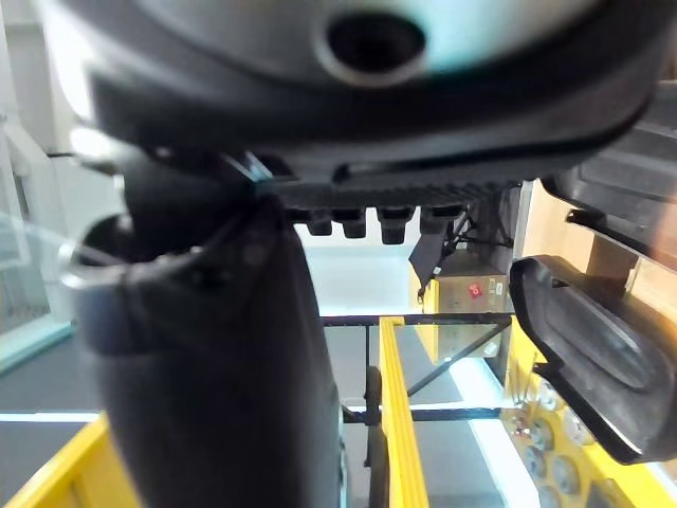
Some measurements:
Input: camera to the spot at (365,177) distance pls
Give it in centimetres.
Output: 6.5 centimetres
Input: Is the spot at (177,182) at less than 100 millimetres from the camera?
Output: Yes
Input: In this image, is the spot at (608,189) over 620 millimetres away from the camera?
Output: No
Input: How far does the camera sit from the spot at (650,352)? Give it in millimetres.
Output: 323 millimetres
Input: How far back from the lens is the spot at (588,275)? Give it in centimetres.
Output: 43.0 centimetres
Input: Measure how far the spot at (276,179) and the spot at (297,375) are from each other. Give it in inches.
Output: 1.6 inches
